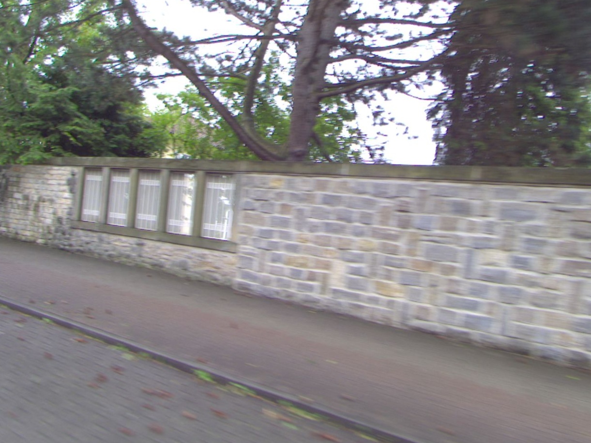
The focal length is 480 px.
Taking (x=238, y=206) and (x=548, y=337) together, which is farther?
(x=238, y=206)

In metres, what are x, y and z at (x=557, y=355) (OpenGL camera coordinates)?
(3.27, -1.61, -5.83)

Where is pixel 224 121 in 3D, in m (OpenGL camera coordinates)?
(-1.50, 2.05, -10.29)

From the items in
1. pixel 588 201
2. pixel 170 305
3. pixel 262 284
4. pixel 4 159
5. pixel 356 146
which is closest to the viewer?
pixel 588 201

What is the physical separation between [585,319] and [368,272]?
291 cm

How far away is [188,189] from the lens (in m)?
9.56

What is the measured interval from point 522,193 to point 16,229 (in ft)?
39.4

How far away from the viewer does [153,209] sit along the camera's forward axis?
1009cm

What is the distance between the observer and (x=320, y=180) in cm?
781

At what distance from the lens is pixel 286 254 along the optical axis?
26.5ft

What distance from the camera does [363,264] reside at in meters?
7.33

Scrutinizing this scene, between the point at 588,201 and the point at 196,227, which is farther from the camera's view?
the point at 196,227

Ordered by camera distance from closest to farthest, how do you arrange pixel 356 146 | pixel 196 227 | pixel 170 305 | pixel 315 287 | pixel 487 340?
pixel 487 340, pixel 170 305, pixel 315 287, pixel 196 227, pixel 356 146

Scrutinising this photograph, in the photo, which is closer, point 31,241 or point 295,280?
point 295,280

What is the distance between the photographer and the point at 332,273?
24.9ft

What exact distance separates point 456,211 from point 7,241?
37.9 ft

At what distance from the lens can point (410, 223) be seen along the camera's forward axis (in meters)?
6.97

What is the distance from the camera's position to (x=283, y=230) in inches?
321

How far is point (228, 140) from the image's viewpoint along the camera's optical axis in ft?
48.9

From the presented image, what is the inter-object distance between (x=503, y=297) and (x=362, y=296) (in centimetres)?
202

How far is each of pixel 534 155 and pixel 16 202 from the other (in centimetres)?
1227

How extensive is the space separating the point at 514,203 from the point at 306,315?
3.30m

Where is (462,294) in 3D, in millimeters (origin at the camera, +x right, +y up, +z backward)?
(2304, -970, -6506)
